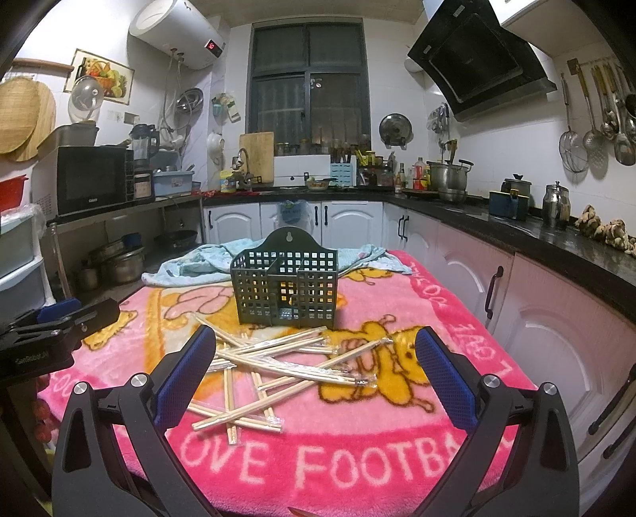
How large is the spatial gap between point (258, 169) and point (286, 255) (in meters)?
1.799

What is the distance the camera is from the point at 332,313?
0.397 meters

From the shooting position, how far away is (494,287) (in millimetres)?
443

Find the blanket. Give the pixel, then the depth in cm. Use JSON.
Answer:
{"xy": [357, 457], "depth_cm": 17.8}

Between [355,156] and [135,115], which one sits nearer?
[135,115]

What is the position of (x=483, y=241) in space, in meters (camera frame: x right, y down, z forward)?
(0.411, -0.048, 0.493)

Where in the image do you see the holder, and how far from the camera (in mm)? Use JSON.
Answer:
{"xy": [283, 292], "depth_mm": 419}

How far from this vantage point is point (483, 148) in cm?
109.0

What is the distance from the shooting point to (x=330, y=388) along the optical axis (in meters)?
0.275

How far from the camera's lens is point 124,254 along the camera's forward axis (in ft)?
2.851

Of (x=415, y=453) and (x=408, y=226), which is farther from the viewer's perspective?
(x=408, y=226)

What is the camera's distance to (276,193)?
63.32 inches

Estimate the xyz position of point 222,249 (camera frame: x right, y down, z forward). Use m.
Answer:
(-0.298, -0.036, 0.743)

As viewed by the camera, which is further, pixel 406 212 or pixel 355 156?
pixel 355 156

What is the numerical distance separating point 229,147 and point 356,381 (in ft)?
7.340

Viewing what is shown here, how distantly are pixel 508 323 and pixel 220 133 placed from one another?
7.773ft

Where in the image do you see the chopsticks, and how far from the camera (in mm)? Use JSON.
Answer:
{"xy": [278, 366], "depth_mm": 302}

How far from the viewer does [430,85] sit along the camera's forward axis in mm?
1581

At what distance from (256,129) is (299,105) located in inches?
18.68

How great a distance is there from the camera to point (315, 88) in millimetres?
1907
